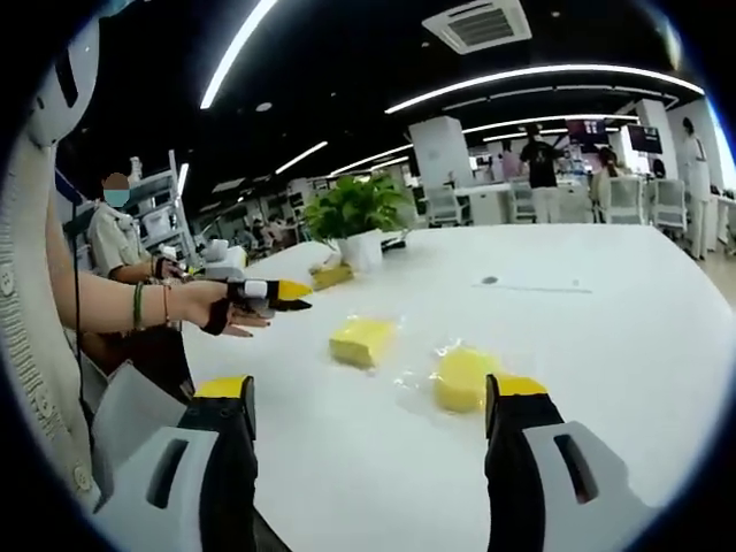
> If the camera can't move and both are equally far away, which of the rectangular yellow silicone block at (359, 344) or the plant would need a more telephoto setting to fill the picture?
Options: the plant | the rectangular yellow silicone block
the rectangular yellow silicone block
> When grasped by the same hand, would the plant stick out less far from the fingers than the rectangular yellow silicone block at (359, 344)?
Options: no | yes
no
